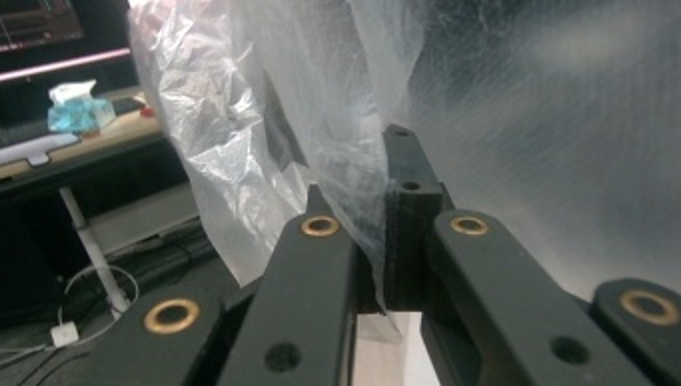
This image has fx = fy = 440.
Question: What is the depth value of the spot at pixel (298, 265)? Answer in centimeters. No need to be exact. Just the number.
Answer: 7

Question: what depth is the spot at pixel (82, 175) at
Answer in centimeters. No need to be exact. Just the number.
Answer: 92

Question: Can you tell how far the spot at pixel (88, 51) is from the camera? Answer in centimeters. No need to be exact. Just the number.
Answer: 137

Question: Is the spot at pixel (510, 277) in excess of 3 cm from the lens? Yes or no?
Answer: yes

